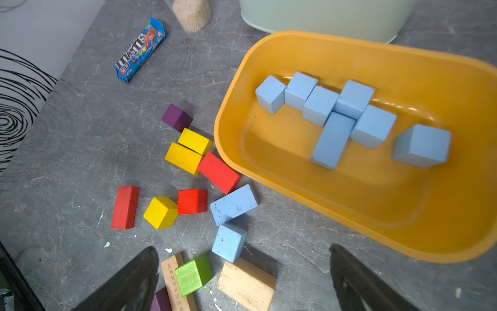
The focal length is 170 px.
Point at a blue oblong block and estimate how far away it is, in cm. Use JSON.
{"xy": [233, 204], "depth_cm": 22.4}
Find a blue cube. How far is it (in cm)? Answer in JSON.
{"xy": [228, 242], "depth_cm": 20.1}
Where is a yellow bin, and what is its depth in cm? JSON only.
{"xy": [349, 43], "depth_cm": 17.8}
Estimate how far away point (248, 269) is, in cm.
19.8
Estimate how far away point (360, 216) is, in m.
0.193
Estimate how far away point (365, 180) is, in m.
0.201
